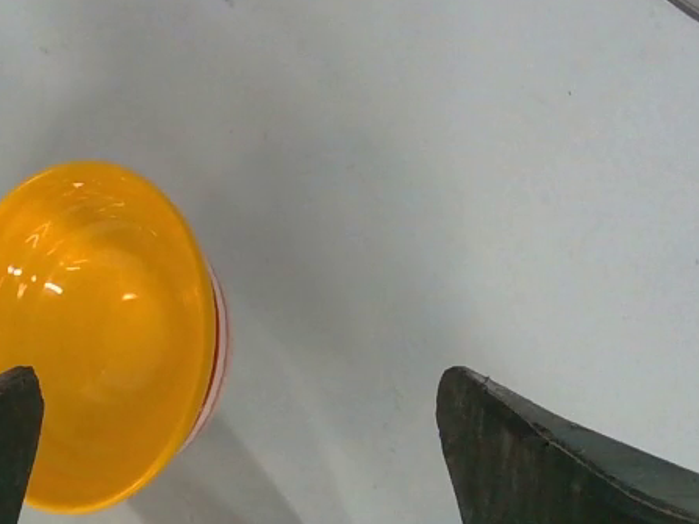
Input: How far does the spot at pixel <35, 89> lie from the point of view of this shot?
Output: 35.3 cm
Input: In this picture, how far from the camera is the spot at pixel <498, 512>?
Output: 11.7 cm
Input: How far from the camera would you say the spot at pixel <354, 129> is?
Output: 28.8 cm
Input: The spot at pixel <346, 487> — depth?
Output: 26.1 cm
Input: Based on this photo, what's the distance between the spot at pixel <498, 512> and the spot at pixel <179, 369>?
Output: 13.6 cm
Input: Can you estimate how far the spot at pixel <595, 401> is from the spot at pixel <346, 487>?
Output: 9.5 cm
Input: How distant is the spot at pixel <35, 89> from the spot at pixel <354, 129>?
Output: 19.0 cm
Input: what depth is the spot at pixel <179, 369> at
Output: 22.4 cm
